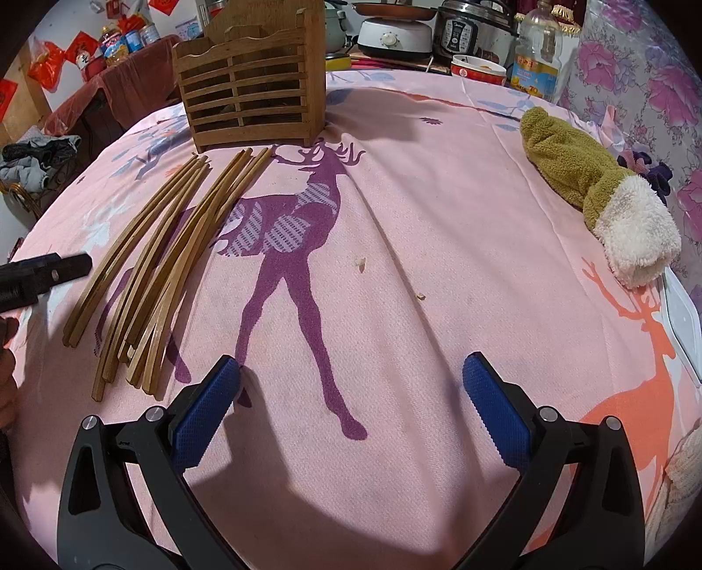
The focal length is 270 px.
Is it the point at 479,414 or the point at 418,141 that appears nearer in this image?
the point at 479,414

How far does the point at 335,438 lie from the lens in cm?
9.2

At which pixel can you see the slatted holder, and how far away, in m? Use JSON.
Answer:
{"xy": [249, 91], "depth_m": 0.195}

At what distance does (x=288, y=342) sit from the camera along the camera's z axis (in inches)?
4.57

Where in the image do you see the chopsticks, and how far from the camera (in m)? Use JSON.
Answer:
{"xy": [166, 262], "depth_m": 0.138}

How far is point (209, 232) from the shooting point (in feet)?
0.514

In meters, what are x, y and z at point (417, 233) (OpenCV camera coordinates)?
(0.037, -0.027, 0.149)

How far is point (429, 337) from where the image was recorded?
0.376 feet

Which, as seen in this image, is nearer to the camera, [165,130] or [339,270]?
[339,270]

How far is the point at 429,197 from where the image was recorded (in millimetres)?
171

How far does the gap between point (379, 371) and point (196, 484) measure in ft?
0.318

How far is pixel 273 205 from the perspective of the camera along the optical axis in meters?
0.171

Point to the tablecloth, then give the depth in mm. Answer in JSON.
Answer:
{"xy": [438, 219], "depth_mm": 157}

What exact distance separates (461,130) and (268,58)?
8.27 inches

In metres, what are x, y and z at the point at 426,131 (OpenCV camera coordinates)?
(0.076, -0.153, 0.239)

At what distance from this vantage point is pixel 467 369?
0.329 feet

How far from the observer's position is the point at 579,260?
13.9 cm

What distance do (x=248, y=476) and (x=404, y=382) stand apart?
76 mm

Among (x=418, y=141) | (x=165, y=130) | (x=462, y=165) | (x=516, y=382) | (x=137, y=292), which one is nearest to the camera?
(x=516, y=382)

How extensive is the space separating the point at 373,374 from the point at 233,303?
0.078 meters

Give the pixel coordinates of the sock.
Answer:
(592, 188)
